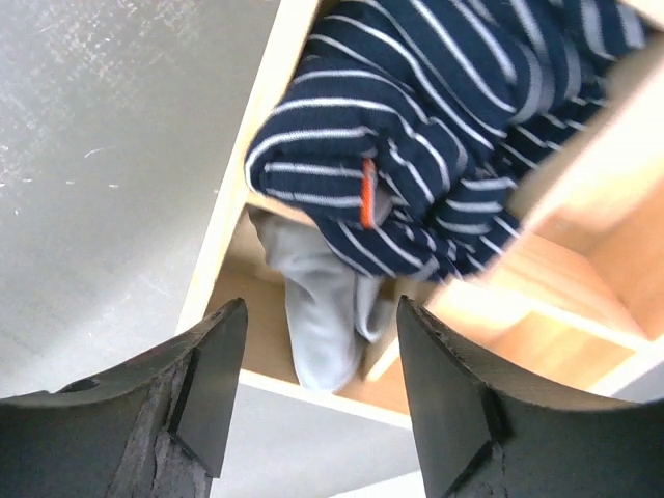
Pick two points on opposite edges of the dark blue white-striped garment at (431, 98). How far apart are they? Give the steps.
Real size: about 6.5 cm
Opposite edges: (318, 22), (534, 167)
Size in the image = sqrt((534 - 318)^2 + (167 - 22)^2) = 260 px
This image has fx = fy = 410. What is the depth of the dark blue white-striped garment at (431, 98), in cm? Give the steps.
Distance from the camera = focal length * real size / size in the image = 410 * 6.5 / 260 = 10.2 cm
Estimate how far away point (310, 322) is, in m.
0.144
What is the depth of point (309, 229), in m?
0.130
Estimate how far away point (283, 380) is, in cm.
15.8
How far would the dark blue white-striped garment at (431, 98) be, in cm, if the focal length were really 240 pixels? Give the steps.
Distance from the camera = focal length * real size / size in the image = 240 * 6.5 / 260 = 6.0 cm
